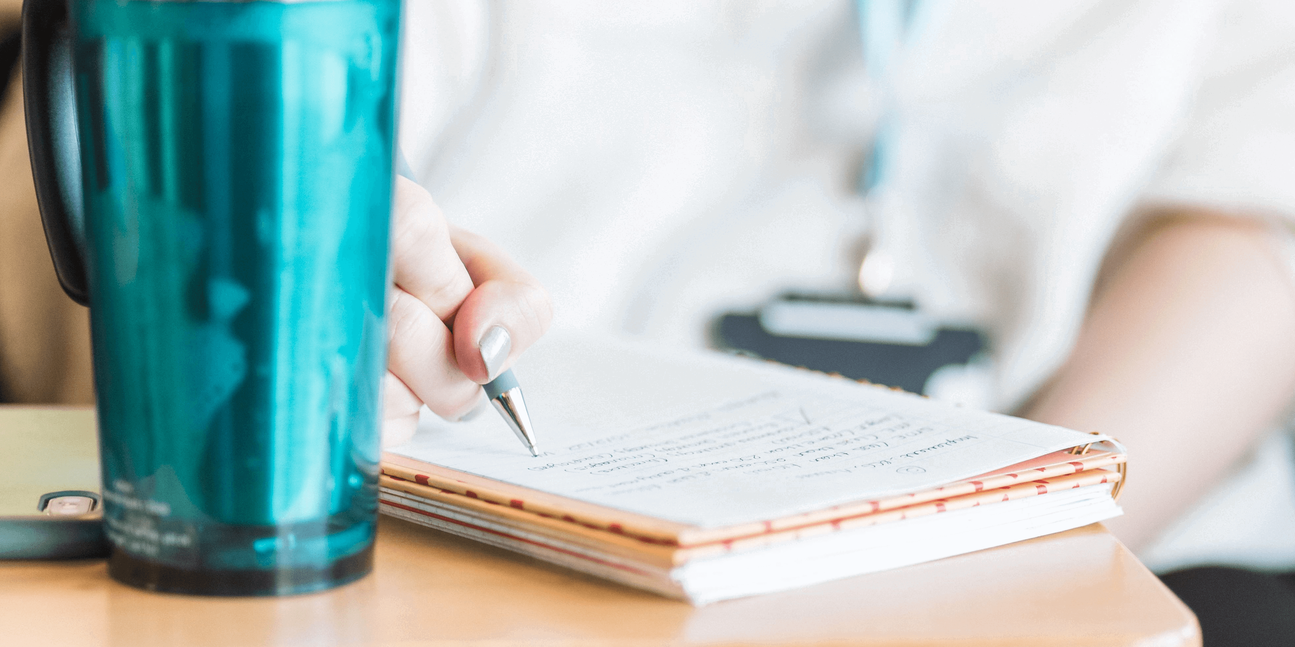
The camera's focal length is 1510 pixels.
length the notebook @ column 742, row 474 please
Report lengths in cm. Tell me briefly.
Measured end to end, the notebook @ column 742, row 474 is approximately 21.0cm.

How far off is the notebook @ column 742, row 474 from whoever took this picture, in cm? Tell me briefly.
Relative to the camera, the notebook @ column 742, row 474 sits at a depth of 42.7cm.

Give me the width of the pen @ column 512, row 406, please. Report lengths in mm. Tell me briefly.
The span of the pen @ column 512, row 406 from edge to edge is 9mm.

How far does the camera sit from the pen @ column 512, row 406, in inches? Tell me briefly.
The pen @ column 512, row 406 is at a depth of 17.9in.

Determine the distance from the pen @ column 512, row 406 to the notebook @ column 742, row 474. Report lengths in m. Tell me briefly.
distance from the pen @ column 512, row 406 to the notebook @ column 742, row 474 is roughly 0.076m

